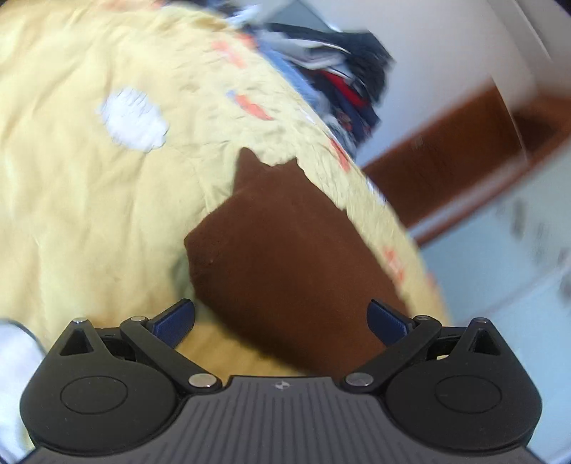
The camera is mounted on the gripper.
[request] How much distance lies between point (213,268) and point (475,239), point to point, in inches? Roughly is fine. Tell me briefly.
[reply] The vector from point (213,268) to point (475,239) has a length of 64 inches.
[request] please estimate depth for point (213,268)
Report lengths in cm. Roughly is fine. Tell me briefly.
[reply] Point (213,268) sits 16 centimetres from the camera.
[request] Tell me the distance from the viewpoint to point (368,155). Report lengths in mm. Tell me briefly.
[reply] The estimated depth of point (368,155) from the camera is 2448 millimetres.
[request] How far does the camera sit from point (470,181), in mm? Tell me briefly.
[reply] Point (470,181) appears at a camera distance of 2281 millimetres.
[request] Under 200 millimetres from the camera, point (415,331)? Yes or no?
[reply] yes
